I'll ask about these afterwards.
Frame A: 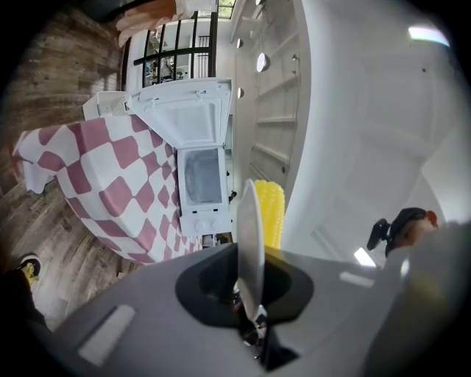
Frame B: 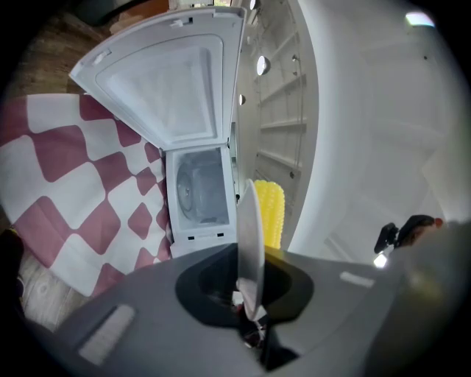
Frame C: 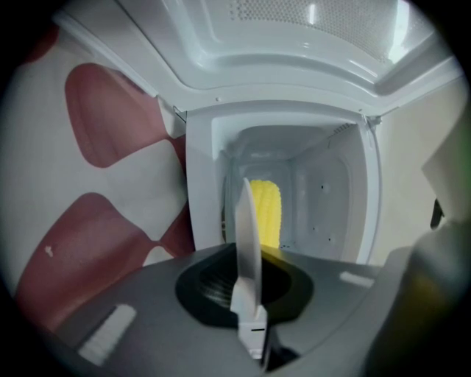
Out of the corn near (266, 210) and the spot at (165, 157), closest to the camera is the spot at (165, 157).
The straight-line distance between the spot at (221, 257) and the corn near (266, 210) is 0.07 metres.
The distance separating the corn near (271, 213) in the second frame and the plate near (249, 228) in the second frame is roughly 0.04 metres.
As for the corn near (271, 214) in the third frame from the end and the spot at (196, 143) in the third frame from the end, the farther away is the spot at (196, 143) in the third frame from the end.
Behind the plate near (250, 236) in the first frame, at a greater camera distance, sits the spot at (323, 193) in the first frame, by 1.94 metres.
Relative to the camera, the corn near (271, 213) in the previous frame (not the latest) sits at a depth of 0.12 metres.
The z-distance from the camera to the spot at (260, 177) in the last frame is 0.36 metres.
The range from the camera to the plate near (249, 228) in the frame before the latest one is 0.09 metres.
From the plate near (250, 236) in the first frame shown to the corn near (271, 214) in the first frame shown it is 0.04 metres.
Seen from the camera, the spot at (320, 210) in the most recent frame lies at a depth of 0.22 metres.
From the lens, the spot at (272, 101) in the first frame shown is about 3.59 metres away.
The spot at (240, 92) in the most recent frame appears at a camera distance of 0.07 metres.
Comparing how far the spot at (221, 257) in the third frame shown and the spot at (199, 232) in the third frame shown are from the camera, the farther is the spot at (199, 232) in the third frame shown.
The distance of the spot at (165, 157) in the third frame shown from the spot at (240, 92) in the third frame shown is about 0.08 metres.
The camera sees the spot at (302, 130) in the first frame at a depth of 1.30 metres.
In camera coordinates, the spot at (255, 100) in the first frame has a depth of 4.36 metres.
